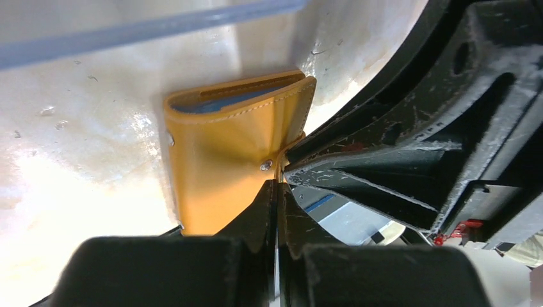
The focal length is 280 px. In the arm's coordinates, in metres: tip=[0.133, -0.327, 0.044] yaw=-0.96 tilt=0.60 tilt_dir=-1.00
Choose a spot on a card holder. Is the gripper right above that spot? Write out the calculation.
Card holder: at (236, 121)
Where the gripper would land: (260, 170)
Offset right in the picture: about -0.010 m
Offset up in the picture: about 0.045 m
Picture right, in the arm's axes = (cos(yaw), sin(yaw)) = (cos(-0.96), sin(-0.96)) = (0.574, -0.819)
Picture up, in the arm's axes = (-sin(yaw), cos(yaw)) = (0.819, 0.574)
Move = offset right * picture right + offset up * picture up = -0.010 * (0.574, -0.819) + 0.045 * (0.819, 0.574) = (0.031, 0.034) m
New position = tip + move = (0.133, -0.327) + (0.031, 0.034) = (0.164, -0.293) m
Distance to move = sqrt(0.031^2 + 0.034^2) = 0.046 m
Lined up (within 0.02 m)? 0.046 >= 0.02, so no
